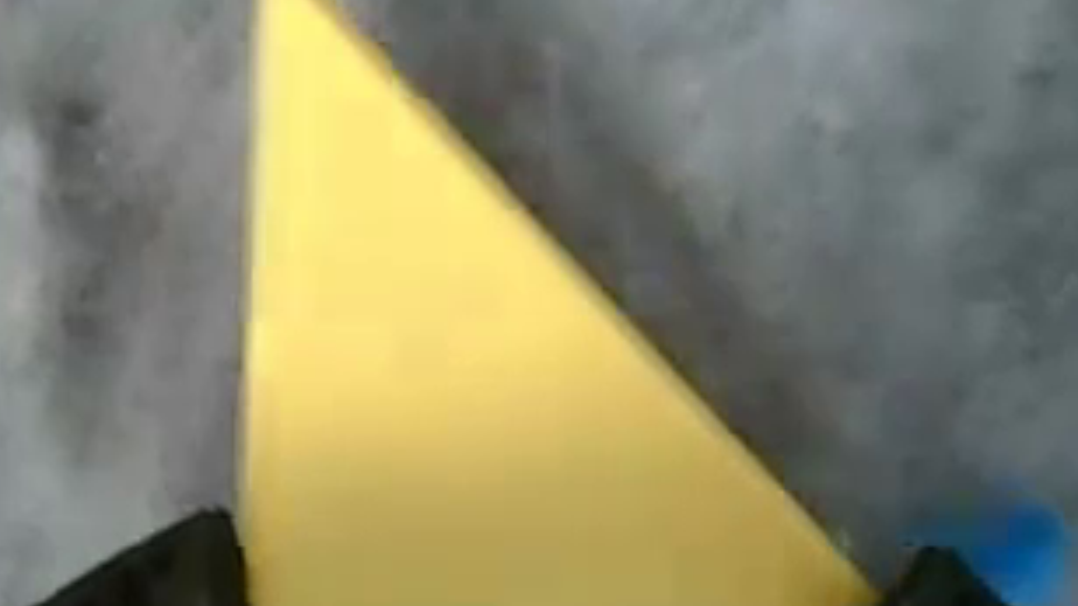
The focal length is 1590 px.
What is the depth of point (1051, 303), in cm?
12.8
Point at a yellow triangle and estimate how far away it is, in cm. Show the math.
Position in the image: (533, 583)
Endpoints: (247, 535), (834, 552)
Apparent span = √((834 − 247)² + (552 − 535)²) = 587 px
True span ≈ 4.2 cm
Distance from the camera = focal length × true span ÷ apparent span = 1590 × 4.2 ÷ 587 = 11.4 cm
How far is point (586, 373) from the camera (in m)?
0.11
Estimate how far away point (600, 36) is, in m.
0.12
